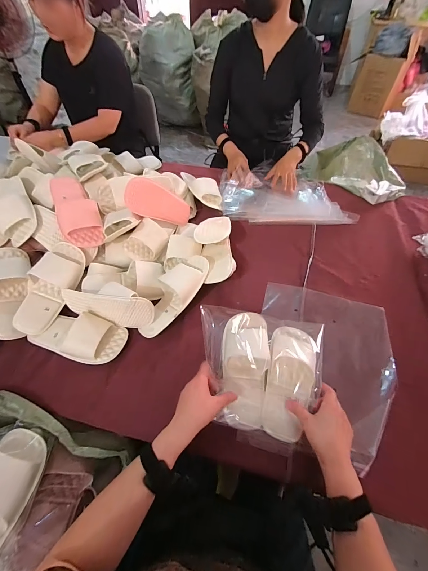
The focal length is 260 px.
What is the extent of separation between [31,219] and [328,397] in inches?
32.68

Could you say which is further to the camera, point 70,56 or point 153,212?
point 70,56

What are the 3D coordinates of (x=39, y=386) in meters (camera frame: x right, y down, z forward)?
(-0.368, 0.214, 0.546)

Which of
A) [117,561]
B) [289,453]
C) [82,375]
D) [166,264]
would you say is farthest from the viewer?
[166,264]

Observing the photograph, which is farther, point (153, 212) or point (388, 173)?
point (388, 173)

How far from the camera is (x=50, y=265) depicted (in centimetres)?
63.8

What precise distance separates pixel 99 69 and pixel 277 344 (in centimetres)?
142.8

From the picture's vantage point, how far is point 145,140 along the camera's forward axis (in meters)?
1.495

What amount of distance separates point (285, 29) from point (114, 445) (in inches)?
53.74

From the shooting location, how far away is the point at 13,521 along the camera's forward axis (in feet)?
1.403

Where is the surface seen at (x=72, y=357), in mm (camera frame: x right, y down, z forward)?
(-305, 156, 560)

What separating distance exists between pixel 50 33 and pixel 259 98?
0.907 meters

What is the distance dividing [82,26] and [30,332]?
124.7 cm

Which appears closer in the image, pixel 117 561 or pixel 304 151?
pixel 117 561

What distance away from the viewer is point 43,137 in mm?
1132

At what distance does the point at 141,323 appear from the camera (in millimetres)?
608

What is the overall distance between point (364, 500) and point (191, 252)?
2.064 feet

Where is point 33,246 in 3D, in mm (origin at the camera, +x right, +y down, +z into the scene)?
(-502, -109, 722)

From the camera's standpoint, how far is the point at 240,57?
40.36 inches

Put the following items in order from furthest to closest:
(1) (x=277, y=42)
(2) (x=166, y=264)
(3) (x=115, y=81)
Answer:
1. (3) (x=115, y=81)
2. (1) (x=277, y=42)
3. (2) (x=166, y=264)

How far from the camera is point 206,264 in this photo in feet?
2.138

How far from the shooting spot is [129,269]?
0.705m

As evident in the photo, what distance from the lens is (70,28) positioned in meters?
1.033
